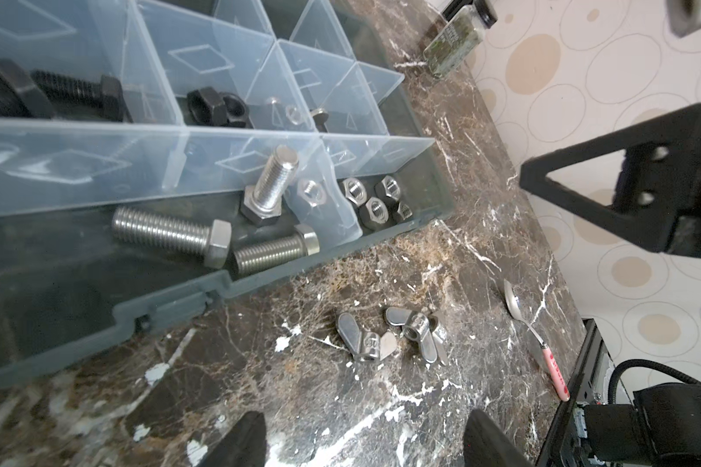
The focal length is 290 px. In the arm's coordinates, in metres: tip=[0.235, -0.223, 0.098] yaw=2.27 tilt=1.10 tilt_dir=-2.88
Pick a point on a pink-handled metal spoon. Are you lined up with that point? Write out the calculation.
Pink-handled metal spoon: pixel (513, 306)
Spot straight below the gripper: (253, 428)
Error right in the picture ≈ 0.321 m
Error up in the picture ≈ 0.126 m
Picture right, in the arm's axes = (cos(yaw), sin(yaw)) = (cos(2.27), sin(2.27)) = (-0.644, 0.765)
Picture up, in the arm's axes = (-sin(yaw), cos(yaw)) = (-0.765, -0.644)
Move = error right × picture right + error up × picture up = 0.321 × (-0.644, 0.765) + 0.126 × (-0.765, -0.644) = (-0.303, 0.164) m
Goal = tip + move = (0.235, -0.223) + (-0.303, 0.164) = (-0.068, -0.059) m
Distance to move = √((-0.303)² + 0.164²) = 0.345 m
Lined up (within 0.02 m)? 0.345 ≥ 0.02, so no
